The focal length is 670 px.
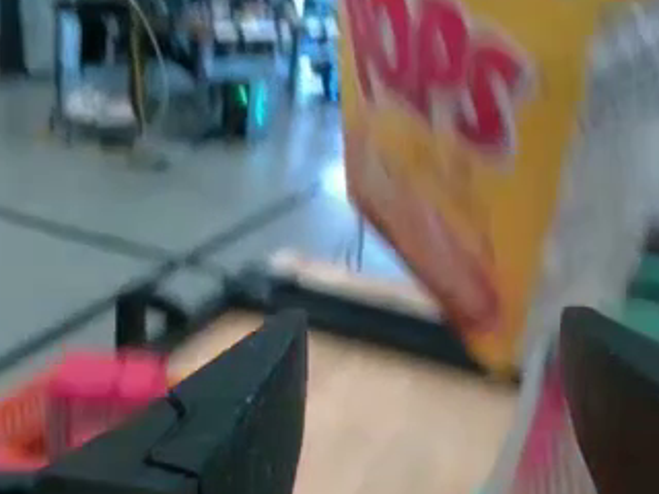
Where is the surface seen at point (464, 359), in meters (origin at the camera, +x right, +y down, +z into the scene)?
(0.126, 0.104, 0.620)

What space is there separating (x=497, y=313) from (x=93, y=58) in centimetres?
530.8

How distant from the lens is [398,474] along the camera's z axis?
483 millimetres

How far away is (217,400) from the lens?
0.075 m

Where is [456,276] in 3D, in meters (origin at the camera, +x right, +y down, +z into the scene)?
(0.031, 0.007, 0.159)

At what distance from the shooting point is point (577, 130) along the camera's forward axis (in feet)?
0.357

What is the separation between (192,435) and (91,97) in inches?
197.12

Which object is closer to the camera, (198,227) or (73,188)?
(198,227)

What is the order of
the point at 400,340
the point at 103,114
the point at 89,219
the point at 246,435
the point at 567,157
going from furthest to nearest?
the point at 103,114 → the point at 89,219 → the point at 400,340 → the point at 567,157 → the point at 246,435

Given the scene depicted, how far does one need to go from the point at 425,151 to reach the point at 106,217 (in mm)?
3234

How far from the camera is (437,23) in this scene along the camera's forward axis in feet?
0.395

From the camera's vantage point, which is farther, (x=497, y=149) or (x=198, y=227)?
(x=198, y=227)

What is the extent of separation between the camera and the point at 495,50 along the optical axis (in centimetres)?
11.2

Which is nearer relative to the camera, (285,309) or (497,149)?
(497,149)

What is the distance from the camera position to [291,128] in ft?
17.407

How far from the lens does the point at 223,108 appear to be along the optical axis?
4.808 meters

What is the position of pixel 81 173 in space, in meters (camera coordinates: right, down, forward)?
(-1.365, -0.408, 3.746)

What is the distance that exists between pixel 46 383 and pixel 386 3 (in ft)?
1.145

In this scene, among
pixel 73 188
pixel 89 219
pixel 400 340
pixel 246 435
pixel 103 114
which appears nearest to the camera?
pixel 246 435

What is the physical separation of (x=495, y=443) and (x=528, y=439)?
0.519 feet

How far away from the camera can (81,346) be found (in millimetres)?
2141

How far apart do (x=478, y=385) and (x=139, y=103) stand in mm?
4408

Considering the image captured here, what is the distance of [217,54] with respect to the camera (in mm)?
4726
